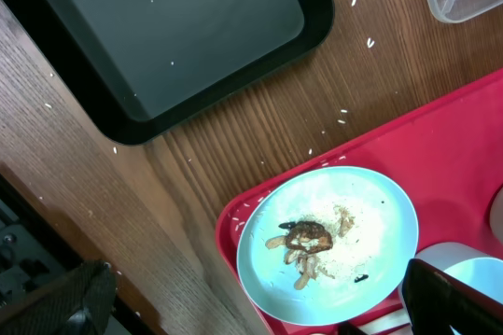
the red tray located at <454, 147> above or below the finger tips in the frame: Above
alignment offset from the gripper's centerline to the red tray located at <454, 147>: Right by 0.20 m, then down by 0.04 m
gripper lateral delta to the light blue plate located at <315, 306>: Right by 0.06 m
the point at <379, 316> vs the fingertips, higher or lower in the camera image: Lower
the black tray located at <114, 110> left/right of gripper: Left
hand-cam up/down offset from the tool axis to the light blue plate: Down by 0.21 m
